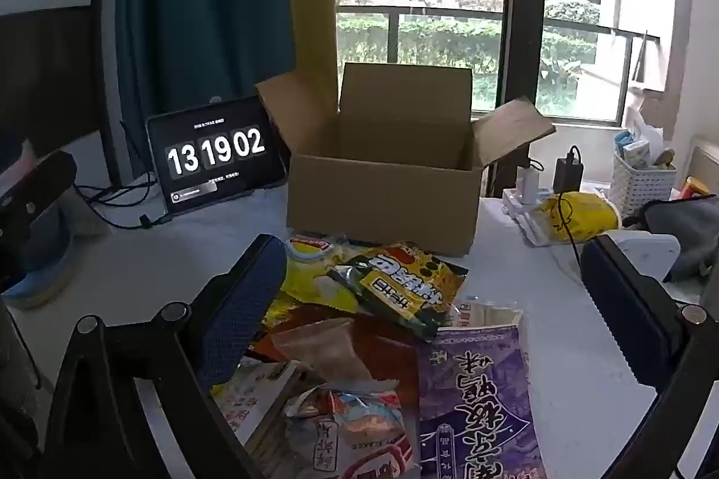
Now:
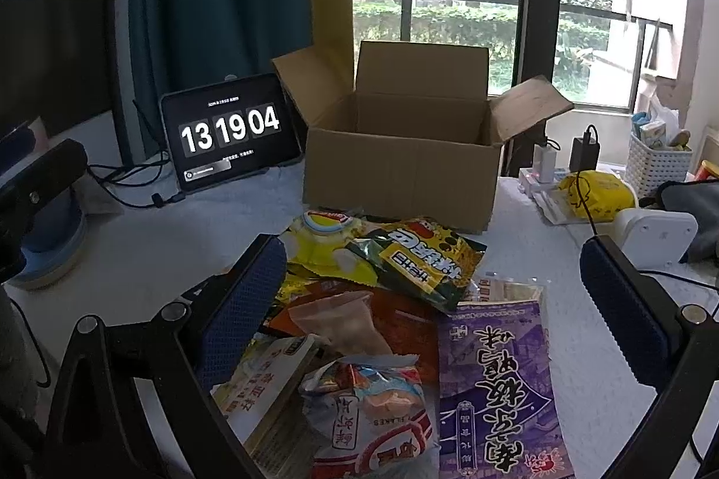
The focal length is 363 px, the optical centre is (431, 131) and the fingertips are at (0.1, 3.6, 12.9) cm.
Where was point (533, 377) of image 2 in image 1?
[511, 400]
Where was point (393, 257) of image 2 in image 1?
[373, 284]
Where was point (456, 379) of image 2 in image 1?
[435, 402]
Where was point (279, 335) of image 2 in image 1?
[263, 359]
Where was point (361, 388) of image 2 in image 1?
[340, 413]
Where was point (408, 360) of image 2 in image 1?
[388, 385]
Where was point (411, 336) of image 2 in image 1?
[391, 362]
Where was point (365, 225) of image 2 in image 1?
[346, 251]
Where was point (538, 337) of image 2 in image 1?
[517, 362]
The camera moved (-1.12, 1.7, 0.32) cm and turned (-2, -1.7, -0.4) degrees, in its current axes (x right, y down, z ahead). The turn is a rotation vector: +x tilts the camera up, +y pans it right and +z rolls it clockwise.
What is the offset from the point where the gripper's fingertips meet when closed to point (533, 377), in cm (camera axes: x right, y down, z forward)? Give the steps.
In image 1: (511, 400)
Lens distortion: too large to triangulate
Depth: about 24.4 cm
Right of the camera: about 8.6 cm
Down from the camera: about 20.7 cm
From the fingertips = (right, down, depth) - fingertips = (8.6, 20.7, 24.4) - (0.1, 3.6, 12.9) = (8.5, 17.1, 11.5) cm
Between the fingers? no
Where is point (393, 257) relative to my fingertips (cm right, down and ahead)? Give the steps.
In image 1: (373, 284)
Lens distortion: too large to triangulate
Depth: about 33.3 cm
Right of the camera: about -3.7 cm
Down from the camera: about 12.2 cm
From the fingertips = (right, down, depth) - fingertips = (-3.7, 12.2, 33.3) - (0.1, 3.6, 12.9) = (-3.8, 8.6, 20.4) cm
Between the fingers? no
